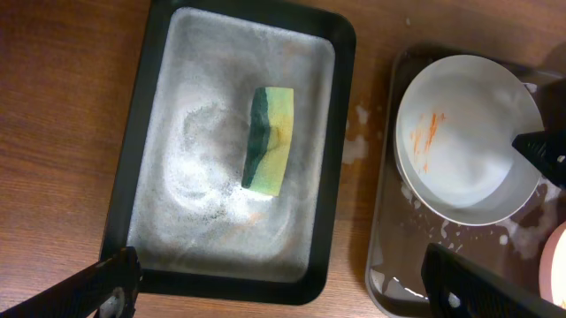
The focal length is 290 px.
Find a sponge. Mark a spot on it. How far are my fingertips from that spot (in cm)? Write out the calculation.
Where the fingertips would meet: at (280, 261), depth ≈ 9.5 cm
Sponge: at (271, 104), depth ≈ 24.3 cm
Ahead = object depth - fingertip depth = 24.3 - 9.5 = 14.8 cm
Right of the fingertips ≈ -0.9 cm
Down from the fingertips ≈ -8.0 cm
Total distance = √(ahead² + right² + down²) = √(14.8² + (-0.9)² + (-8.0)²) = 16.8 cm
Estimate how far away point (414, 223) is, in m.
0.314
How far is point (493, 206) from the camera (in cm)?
32.9
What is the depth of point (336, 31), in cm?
28.8
